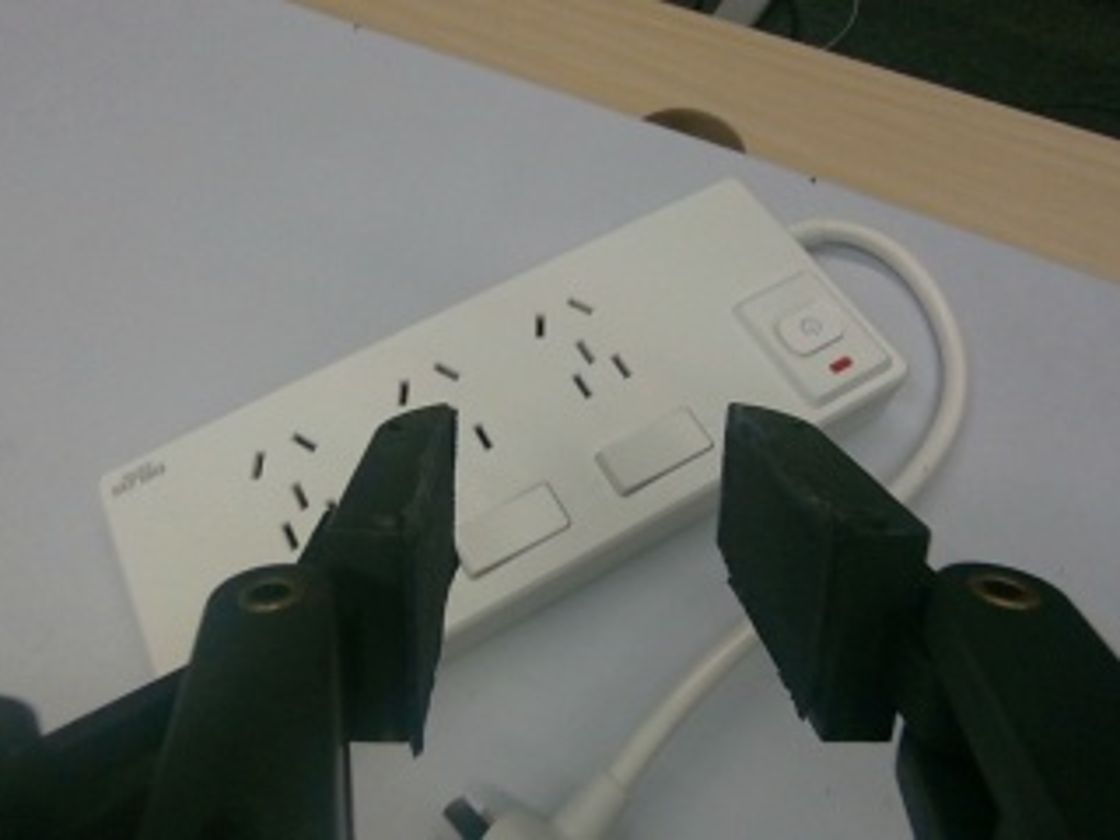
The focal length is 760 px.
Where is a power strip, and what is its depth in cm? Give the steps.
Pixel: (589, 362)
Opposite edges: (434, 319), (566, 590)
Apparent size = √((566 - 434)² + (590 - 319)²) = 301 px
True size ≈ 8.8 cm
Depth = focal length × true size / apparent size = 760 × 8.8 / 301 = 22.2 cm
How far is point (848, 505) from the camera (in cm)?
7.6
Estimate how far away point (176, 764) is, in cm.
5.3
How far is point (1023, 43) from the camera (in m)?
1.231
